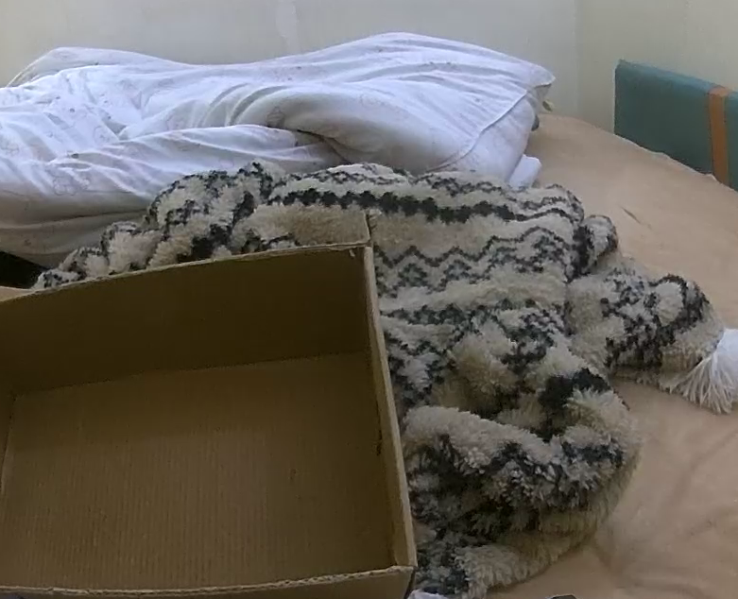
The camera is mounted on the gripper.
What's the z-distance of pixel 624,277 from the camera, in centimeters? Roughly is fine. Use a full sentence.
Looking through the camera, pixel 624,277 is about 49 centimeters away.
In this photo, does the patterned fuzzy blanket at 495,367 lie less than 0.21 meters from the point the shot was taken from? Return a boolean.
false
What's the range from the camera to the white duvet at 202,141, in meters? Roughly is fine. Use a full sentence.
The depth of the white duvet at 202,141 is 0.69 meters.
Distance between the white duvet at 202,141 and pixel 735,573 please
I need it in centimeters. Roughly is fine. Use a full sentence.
The 3D distance between the white duvet at 202,141 and pixel 735,573 comes to 69 centimeters.
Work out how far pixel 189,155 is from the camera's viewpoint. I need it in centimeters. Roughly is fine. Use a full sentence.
The depth of pixel 189,155 is 68 centimeters.
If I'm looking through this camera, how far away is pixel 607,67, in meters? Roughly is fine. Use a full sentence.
The distance between the lens and pixel 607,67 is 1.63 meters.
